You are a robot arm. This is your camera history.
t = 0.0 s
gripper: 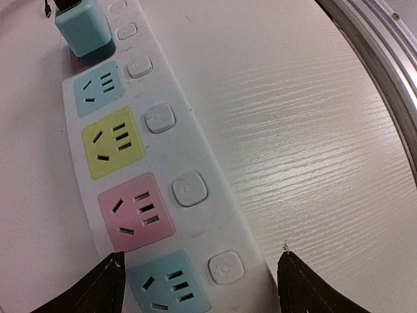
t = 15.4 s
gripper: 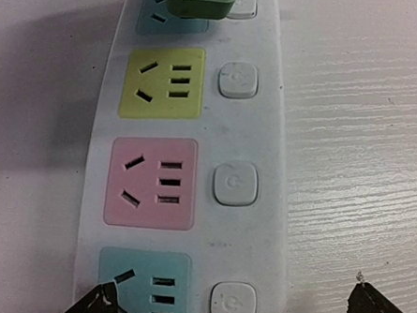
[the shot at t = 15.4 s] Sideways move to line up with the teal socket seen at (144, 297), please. left by 3.0 centimetres
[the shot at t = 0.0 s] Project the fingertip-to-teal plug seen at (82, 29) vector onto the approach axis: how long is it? 6.7 centimetres
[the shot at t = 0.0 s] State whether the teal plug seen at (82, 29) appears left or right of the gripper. left
